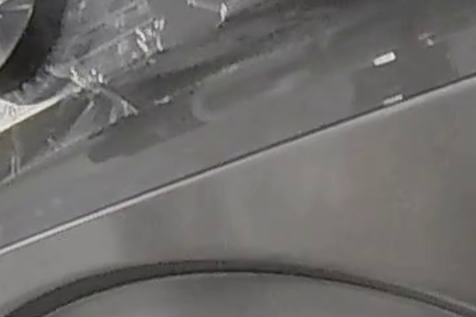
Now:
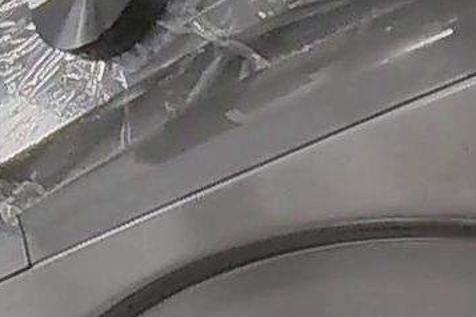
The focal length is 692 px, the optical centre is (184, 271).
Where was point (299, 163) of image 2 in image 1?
[157, 201]
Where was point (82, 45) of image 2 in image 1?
out of view
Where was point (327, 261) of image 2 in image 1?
[183, 290]
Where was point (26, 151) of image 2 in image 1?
out of view
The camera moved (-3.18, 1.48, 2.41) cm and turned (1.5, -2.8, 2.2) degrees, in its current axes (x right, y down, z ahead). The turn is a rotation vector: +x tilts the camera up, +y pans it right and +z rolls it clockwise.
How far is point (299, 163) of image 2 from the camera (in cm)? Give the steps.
Match in image 1: (157, 201)
Lens distortion: small
Corrected for the turn = (157, 201) rotated by (-1.5, 2.8, -2.2) degrees = (189, 220)
Disparity in x = 189 − 299 = -110 px
Pixels from centre = 189 − 184 = 5 px
Depth = (focal length × move right − pixels from centre × move ahead) / disparity = (692 × (-3.18) − 5 × 2.41) / (-110) = (-2200.56 − 12.05) / (-110) = -2212.61 / (-110) = 20.1 cm
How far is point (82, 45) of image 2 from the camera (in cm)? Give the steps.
Match in image 1: out of view, so can't triangulate
Estimated depth ≈ 21.6 cm
